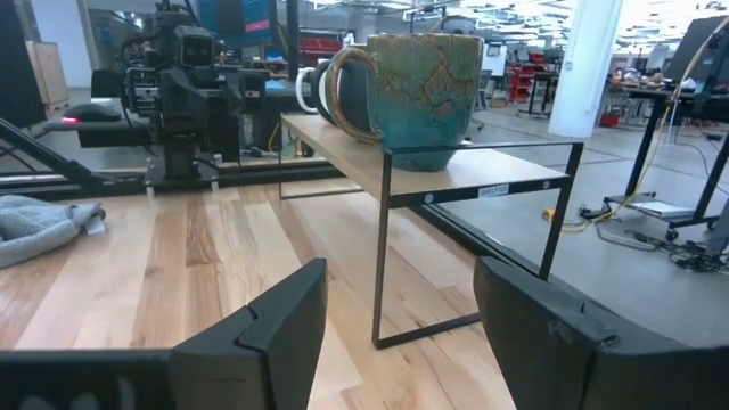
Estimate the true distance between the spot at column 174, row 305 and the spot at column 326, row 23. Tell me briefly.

They're about 178.4 in apart.

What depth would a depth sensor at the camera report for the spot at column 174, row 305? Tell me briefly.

It's about 14.9 in away.

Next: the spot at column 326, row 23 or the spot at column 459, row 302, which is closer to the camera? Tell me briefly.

It looks like the spot at column 459, row 302 is nearer.

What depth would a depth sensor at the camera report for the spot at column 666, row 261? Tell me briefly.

About 90.2 in from the camera.

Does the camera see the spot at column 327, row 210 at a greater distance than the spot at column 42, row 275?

yes

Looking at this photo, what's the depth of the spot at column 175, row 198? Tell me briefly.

Maybe 25.4 in.

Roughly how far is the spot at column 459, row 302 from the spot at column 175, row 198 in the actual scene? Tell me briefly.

Somewhere around 20.1 in.

